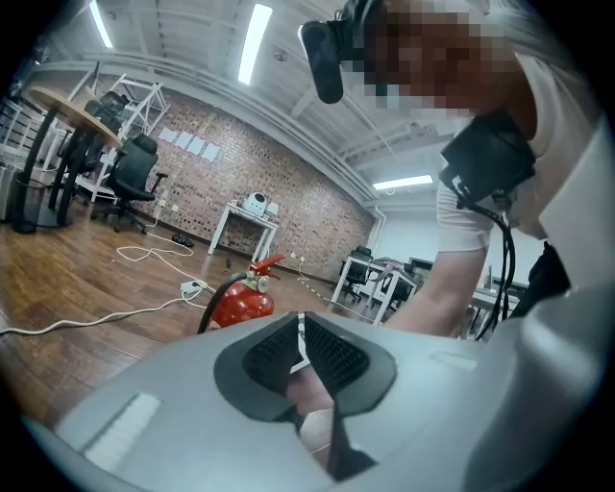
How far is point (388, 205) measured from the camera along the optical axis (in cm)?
297.0

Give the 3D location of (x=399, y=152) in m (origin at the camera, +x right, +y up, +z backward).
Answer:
(1.412, 1.424, -1.773)

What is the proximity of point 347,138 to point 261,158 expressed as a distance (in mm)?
1573

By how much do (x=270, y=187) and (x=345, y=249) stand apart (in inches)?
86.74

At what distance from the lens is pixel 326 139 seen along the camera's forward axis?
2475mm

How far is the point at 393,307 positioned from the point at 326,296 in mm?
1464

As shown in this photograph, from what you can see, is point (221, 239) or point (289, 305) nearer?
point (289, 305)

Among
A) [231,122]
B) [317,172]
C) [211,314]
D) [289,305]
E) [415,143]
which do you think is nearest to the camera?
[211,314]

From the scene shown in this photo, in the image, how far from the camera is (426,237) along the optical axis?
2.623 m

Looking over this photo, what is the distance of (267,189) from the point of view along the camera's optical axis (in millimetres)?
2329

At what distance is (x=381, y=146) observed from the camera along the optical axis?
82.15 inches

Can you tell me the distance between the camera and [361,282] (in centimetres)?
246.7

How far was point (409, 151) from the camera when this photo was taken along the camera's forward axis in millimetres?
1639

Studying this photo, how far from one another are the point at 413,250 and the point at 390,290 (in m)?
2.132

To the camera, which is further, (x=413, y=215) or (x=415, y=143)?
(x=413, y=215)

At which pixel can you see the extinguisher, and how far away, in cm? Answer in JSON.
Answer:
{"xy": [239, 302], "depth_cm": 21.2}

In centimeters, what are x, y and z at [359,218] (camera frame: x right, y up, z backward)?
(136.6, 68.8, -357.8)

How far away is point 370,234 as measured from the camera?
383.1cm
